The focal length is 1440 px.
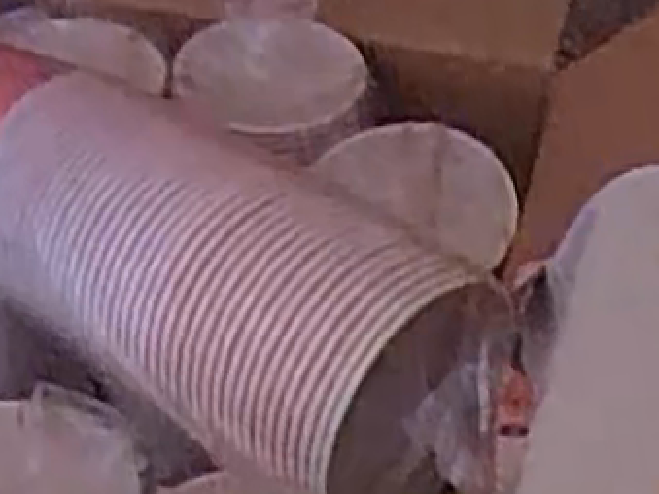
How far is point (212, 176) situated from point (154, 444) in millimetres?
177

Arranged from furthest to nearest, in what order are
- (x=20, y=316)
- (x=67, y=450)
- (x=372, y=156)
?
(x=372, y=156), (x=20, y=316), (x=67, y=450)

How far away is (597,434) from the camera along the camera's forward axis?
531 millimetres

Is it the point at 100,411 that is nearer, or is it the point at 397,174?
the point at 100,411

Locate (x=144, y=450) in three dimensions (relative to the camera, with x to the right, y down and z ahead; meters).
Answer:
(-0.114, 0.125, 0.878)

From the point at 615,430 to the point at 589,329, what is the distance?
6.1 cm

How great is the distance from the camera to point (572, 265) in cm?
63.0

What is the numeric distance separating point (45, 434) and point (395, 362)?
0.247 m

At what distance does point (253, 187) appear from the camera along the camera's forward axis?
35.87 inches

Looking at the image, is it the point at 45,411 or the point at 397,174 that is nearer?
the point at 45,411

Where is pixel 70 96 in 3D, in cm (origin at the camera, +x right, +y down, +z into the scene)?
(-18.2, -10.7, 100.7)

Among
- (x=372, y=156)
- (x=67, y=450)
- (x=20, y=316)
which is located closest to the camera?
(x=67, y=450)

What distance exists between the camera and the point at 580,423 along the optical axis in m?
0.540

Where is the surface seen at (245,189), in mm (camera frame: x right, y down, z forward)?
(-53, -36, 909)

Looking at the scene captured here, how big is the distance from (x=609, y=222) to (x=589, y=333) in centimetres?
7.1

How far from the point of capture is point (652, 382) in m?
0.549

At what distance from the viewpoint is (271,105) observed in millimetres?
1280

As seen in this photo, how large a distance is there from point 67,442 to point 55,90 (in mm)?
264

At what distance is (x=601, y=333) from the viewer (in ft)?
1.893

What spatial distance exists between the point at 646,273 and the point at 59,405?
0.454 metres

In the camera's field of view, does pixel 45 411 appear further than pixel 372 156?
No

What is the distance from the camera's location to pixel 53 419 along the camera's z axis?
3.001ft

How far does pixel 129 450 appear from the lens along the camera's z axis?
88.3 cm
